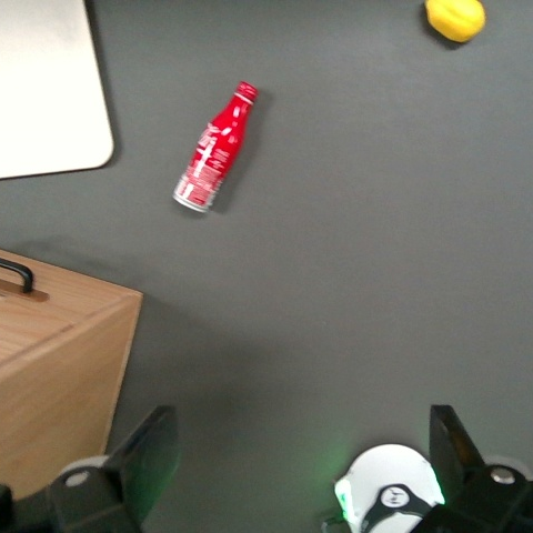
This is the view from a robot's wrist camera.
[request] What's the actual width across the bottle?
[reply] Approximately 5.3cm.
[request] What distance separates the bottle from the camera?
[reply] Approximately 58.9cm.
[request] What's the real length of the bottle, longest dimension?
[reply] Approximately 19.2cm.
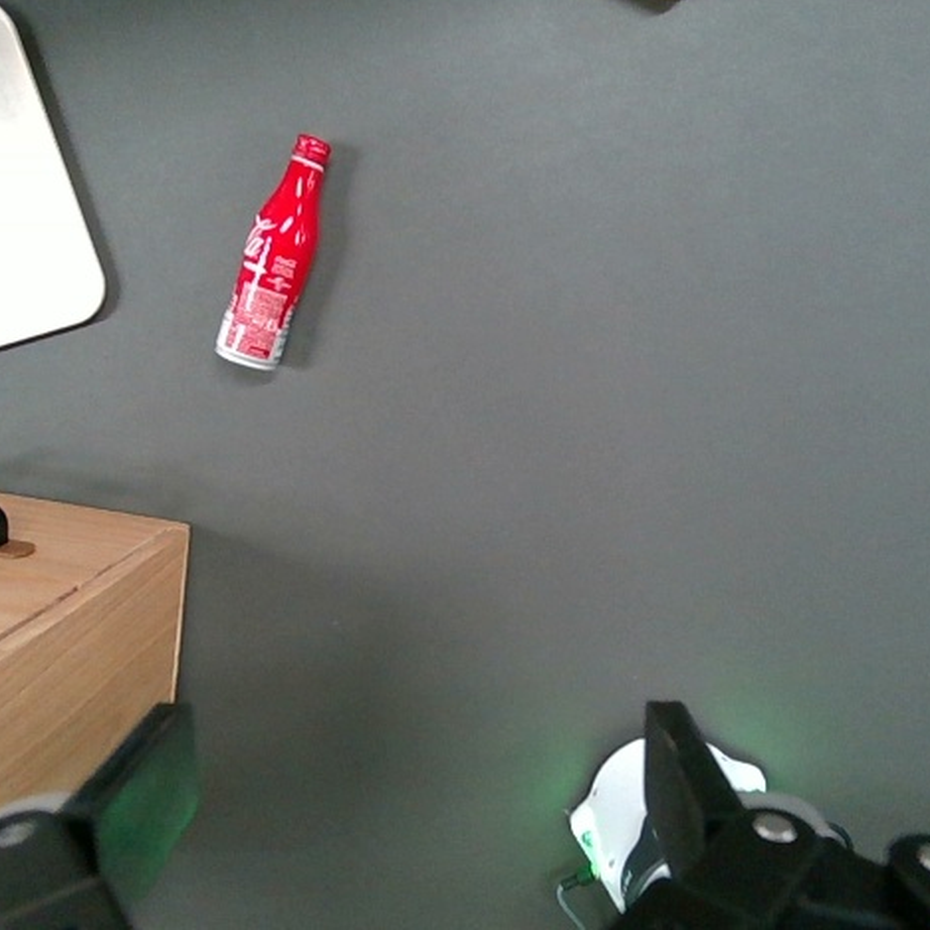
[request] What distance separates the bottle at pixel (280,246) from the camera?
[reply] Approximately 60.8cm.
